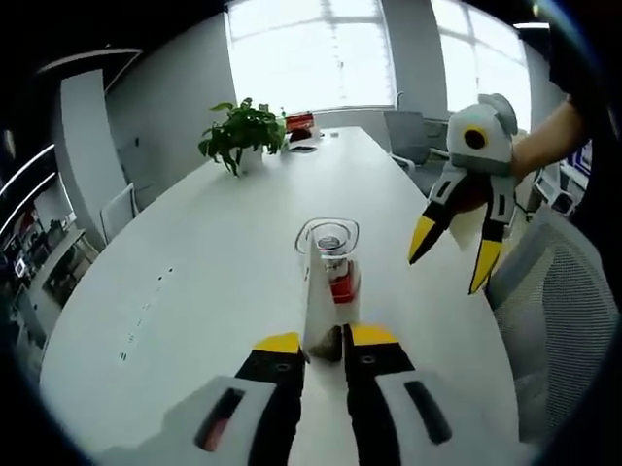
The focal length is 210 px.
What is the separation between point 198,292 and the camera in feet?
1.038

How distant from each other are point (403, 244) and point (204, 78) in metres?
2.708

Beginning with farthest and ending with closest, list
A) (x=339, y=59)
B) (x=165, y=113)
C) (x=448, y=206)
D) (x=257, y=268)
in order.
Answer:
(x=165, y=113)
(x=339, y=59)
(x=257, y=268)
(x=448, y=206)

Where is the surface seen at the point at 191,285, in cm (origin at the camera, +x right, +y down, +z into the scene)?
(-23.6, 10.2, 33.0)

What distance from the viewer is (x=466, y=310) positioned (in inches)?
8.61

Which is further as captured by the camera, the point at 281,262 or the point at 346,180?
the point at 346,180

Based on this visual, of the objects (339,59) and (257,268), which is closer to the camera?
(257,268)

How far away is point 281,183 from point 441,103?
233.3 centimetres

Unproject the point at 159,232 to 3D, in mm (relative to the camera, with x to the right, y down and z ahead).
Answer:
(-506, 1, 527)

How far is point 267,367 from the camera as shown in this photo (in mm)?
70

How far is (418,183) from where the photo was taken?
4.462ft

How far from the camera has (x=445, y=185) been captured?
190 millimetres

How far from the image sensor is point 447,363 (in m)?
0.170

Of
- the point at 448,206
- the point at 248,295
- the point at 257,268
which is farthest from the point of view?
the point at 257,268

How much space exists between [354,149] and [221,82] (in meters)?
2.021

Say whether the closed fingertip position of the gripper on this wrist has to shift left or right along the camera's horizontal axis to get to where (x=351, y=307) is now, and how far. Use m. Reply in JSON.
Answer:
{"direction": "right", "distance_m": 0.029}

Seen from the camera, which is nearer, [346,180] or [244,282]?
[244,282]

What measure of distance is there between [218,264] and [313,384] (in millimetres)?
289

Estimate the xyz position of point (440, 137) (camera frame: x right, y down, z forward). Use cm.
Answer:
(138.1, -105.1, 179.1)

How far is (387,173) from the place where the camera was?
0.631m

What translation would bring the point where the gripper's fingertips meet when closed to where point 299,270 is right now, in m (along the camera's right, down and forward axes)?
(-0.024, 0.013, 0.215)

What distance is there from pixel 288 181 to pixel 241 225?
0.271 meters

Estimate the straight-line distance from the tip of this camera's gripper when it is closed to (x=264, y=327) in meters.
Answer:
0.168

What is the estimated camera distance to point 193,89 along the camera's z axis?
1715mm

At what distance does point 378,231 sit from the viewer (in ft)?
1.284

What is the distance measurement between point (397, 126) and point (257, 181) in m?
1.291

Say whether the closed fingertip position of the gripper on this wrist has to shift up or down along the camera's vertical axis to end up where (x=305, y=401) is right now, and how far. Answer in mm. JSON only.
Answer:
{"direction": "down", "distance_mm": 135}
